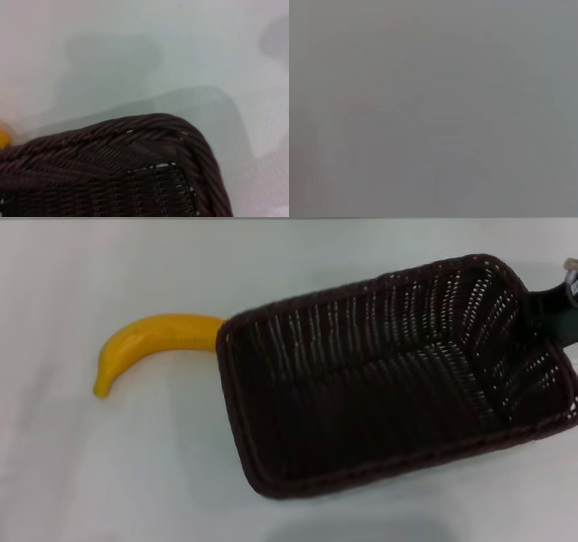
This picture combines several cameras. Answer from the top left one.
The spot at 274,208 or the spot at 92,116, farther from camera? Use a full sentence.
Answer:
Between the spot at 274,208 and the spot at 92,116, the one lying at greater depth is the spot at 92,116.
So how far is the spot at 272,186 from the banana at 3,136? Give it in centimetres. Round it. Use a full sentence.
Answer:
A string stretched from the spot at 272,186 to the banana at 3,136 would measure 30 centimetres.
Does the spot at 90,183 sit beyond the 19 centimetres mark from the camera? (yes/no)
Answer:
yes
The spot at 259,64 — depth? Give it in centimetres. Round it. Use a full sentence.
Answer:
The spot at 259,64 appears at a camera distance of 28 centimetres.
